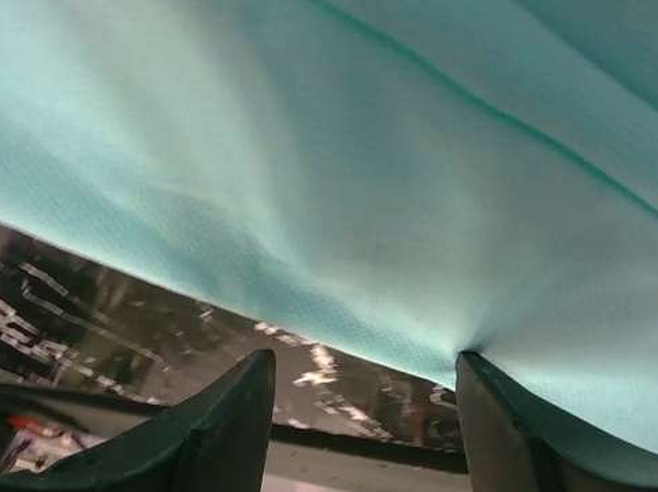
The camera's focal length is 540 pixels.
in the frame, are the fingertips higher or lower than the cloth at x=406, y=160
lower
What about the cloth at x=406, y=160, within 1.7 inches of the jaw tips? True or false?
false
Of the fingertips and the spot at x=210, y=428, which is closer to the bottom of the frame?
the spot at x=210, y=428
